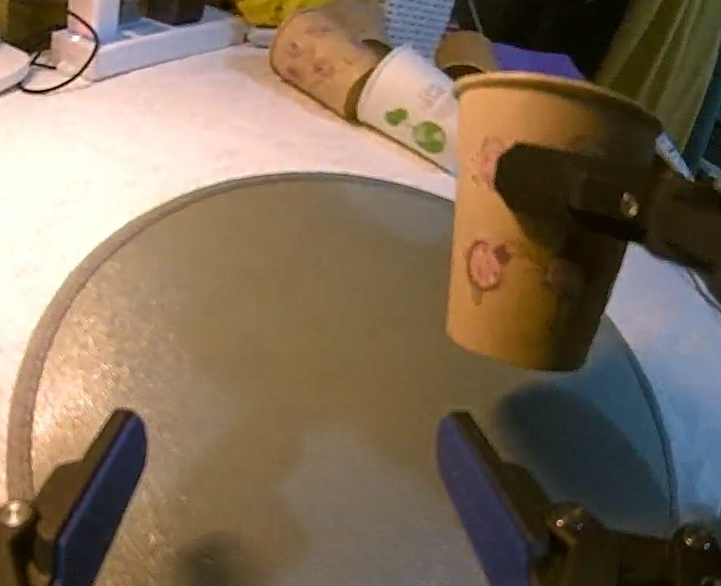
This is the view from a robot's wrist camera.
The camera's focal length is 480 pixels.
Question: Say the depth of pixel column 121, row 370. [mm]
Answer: 157

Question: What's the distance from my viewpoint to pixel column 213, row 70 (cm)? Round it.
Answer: 37

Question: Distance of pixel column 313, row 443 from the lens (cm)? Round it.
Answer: 16

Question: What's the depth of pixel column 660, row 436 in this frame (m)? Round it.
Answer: 0.23

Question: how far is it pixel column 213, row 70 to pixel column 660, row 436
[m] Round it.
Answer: 0.42

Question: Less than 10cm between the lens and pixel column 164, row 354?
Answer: no

